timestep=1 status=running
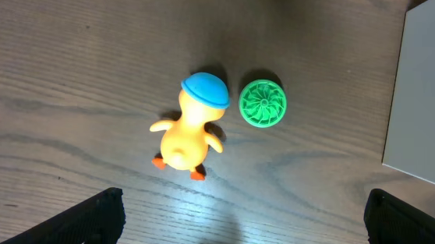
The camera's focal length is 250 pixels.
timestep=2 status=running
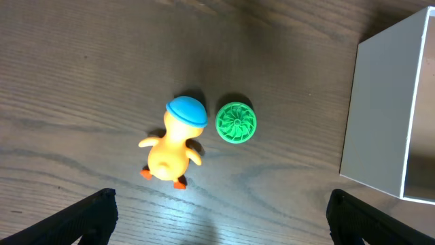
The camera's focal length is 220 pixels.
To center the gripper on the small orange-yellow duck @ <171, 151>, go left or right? Left.
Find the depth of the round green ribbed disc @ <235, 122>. 0.274 metres.
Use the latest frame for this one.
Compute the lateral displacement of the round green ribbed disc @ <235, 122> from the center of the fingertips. Right 0.022 metres.
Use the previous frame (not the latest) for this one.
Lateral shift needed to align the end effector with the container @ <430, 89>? Right 0.184 metres.
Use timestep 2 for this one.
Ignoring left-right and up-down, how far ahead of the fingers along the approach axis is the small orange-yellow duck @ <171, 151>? 0.148 metres.
